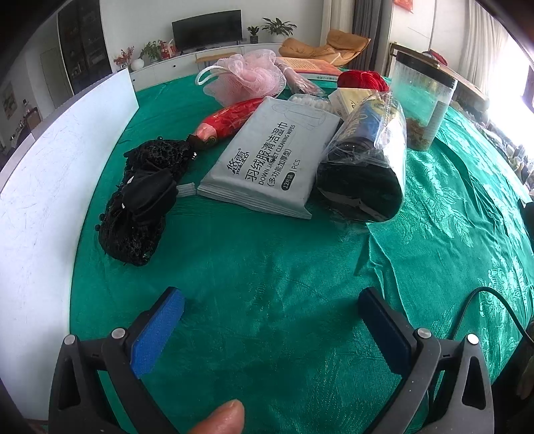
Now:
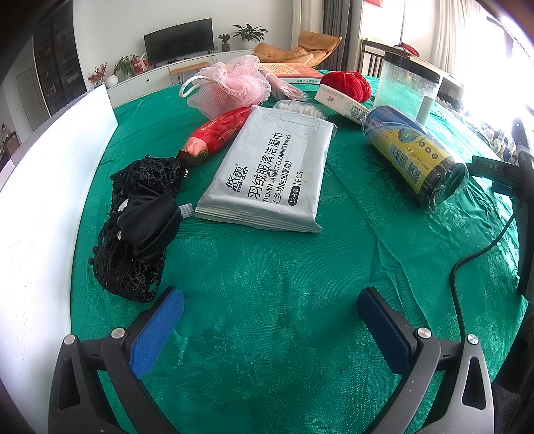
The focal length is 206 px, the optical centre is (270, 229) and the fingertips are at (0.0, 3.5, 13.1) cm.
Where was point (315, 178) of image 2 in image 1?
[311, 167]
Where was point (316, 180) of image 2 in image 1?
[311, 169]
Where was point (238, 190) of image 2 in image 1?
[237, 172]
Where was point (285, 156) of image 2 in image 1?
[286, 144]
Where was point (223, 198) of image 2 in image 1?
[222, 178]
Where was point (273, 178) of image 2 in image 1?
[271, 163]
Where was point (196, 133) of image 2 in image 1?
[208, 120]
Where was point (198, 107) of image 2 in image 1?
[213, 96]
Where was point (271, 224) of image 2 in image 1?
[263, 206]
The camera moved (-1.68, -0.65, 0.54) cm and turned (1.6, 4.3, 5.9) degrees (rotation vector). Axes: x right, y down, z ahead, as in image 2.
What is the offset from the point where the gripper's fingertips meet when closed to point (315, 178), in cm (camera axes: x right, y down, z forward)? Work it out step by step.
In image 1: (311, 167)
Lens distortion: small
With the camera's turn undone = (311, 167) rotated by (-1.6, -4.3, -5.9) degrees = (289, 171)
Disparity in x = 289 - 315 = -26 px
Pixels from centre = 289 - 270 = 19 px
Depth = (focal length * move right - pixels from centre * move ahead) / disparity = (206 * (-1.68) - 19 * 0.54) / (-26) = (-346.08 - 10.26) / (-26) = -356.34 / (-26) = 13.7 cm
Right of the camera ≈ 3.2 cm
Down from the camera ≈ -3.5 cm
From the fingertips = (right, down, depth) - fingertips = (3.2, -3.5, 13.7) - (0.0, 3.5, 13.1) = (3.2, -7.0, 0.6) cm
Between the fingers? no
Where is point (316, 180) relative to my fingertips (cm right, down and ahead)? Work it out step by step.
In image 1: (311, 169)
Lens distortion: small
With the camera's turn undone = (311, 169) rotated by (-1.6, -4.3, -5.9) degrees = (289, 173)
Disparity in x = 289 - 316 = -27 px
Pixels from centre = 289 - 270 = 19 px
Depth = (focal length * move right - pixels from centre * move ahead) / disparity = (206 * (-1.68) - 19 * 0.54) / (-27) = (-346.08 - 10.26) / (-27) = -356.34 / (-27) = 13.2 cm
Right of the camera ≈ 3.1 cm
Down from the camera ≈ -3.3 cm
From the fingertips = (right, down, depth) - fingertips = (3.1, -3.3, 13.2) - (0.0, 3.5, 13.1) = (3.1, -6.8, 0.1) cm
Between the fingers? no
